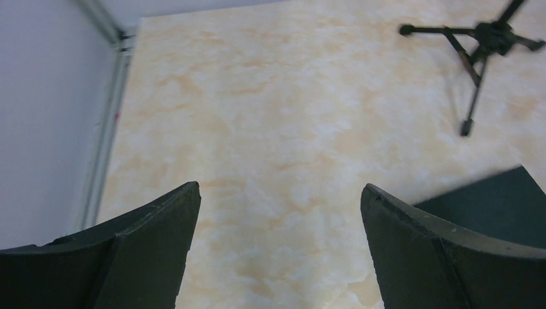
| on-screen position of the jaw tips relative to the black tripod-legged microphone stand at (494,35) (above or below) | below |
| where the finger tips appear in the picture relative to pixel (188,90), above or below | below |
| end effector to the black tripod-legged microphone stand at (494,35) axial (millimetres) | 237 |
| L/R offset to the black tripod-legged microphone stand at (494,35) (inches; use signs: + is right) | +10.1 |
